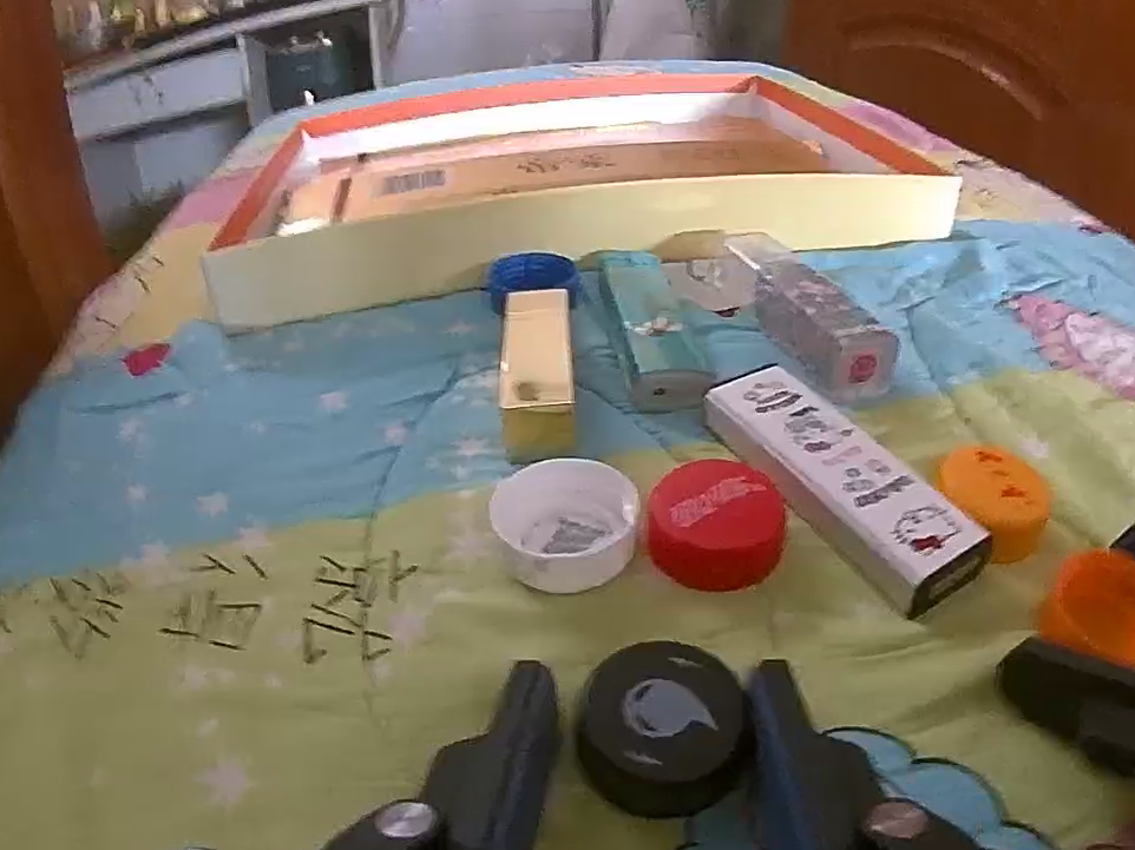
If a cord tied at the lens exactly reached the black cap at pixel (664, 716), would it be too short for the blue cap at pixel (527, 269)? yes
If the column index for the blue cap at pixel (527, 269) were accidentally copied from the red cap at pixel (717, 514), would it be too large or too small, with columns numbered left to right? too large
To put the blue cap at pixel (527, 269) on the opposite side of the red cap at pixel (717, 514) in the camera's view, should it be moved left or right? right
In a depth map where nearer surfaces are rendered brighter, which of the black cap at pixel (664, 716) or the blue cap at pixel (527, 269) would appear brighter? the black cap
